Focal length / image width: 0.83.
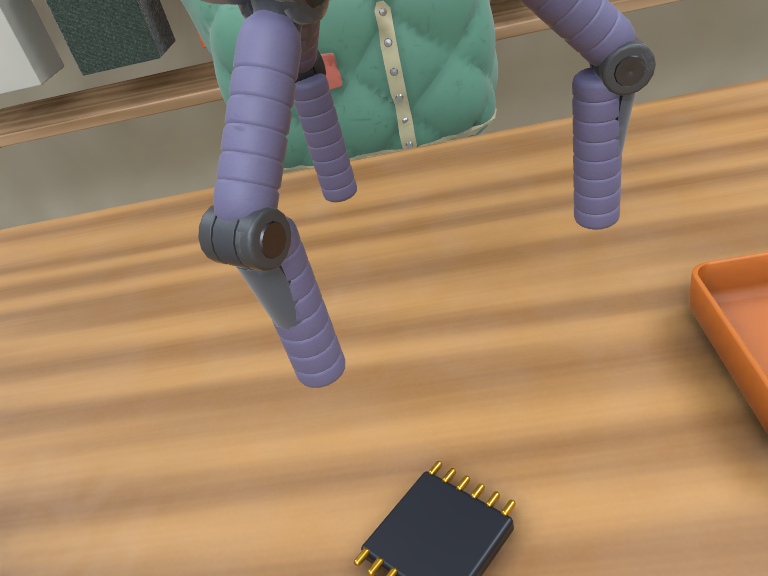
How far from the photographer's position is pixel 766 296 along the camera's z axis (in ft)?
1.04

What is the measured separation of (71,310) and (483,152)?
1.089 feet

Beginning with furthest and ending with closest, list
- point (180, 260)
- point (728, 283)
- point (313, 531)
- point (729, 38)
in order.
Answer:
point (729, 38) → point (180, 260) → point (728, 283) → point (313, 531)

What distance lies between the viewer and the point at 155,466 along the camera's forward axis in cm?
31.9

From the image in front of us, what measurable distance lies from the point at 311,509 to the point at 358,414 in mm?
55

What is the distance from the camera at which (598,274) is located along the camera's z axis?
36.4 centimetres

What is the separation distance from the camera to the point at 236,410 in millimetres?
339

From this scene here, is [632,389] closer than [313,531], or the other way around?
[313,531]

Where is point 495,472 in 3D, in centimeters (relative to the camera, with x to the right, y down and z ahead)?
(4.8, 7.9, 27.4)

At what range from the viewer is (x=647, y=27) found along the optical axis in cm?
184.3

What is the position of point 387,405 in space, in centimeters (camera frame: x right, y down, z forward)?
(0.2, 5.8, 31.9)

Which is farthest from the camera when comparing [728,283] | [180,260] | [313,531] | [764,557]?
[180,260]

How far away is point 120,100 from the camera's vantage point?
149.0 cm

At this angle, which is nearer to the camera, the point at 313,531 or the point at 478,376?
the point at 313,531

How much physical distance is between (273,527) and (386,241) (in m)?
0.22

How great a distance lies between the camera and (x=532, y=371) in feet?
1.04

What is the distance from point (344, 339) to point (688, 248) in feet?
0.67

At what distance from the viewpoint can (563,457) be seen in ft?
0.90

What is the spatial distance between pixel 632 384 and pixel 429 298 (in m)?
0.13

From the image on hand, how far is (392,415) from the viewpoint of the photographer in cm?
31.3

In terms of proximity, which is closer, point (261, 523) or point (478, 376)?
point (261, 523)

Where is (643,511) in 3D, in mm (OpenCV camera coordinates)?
(100, 86, 247)

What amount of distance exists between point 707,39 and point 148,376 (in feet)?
6.54
